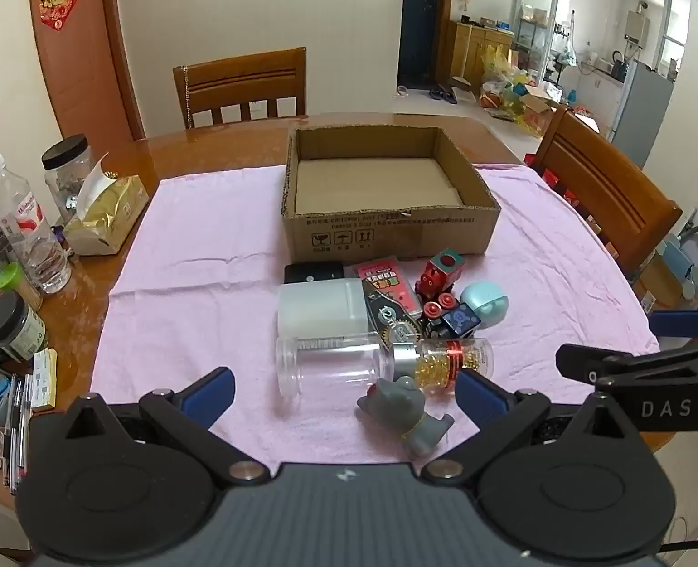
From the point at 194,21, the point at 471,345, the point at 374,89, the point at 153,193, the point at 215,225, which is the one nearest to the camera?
the point at 471,345

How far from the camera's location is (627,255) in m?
0.455

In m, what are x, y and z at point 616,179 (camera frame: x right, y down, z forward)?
(0.527, -0.208, 0.487)

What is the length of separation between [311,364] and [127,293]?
0.848ft

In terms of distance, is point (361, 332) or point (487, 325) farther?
point (487, 325)

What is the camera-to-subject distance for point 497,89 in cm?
308.0

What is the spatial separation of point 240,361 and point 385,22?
221.6cm

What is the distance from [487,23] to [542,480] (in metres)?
4.387

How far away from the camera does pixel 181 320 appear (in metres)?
0.347

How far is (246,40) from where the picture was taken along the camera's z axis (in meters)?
1.636

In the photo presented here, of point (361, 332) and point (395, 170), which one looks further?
point (395, 170)

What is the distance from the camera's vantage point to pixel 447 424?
0.253 metres

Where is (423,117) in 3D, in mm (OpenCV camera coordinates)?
(184, -409, 749)

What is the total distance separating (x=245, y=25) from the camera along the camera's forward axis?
61.31 inches

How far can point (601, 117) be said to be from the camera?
3084 mm

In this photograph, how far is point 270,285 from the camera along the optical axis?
1.263ft

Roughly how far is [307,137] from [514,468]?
555 millimetres
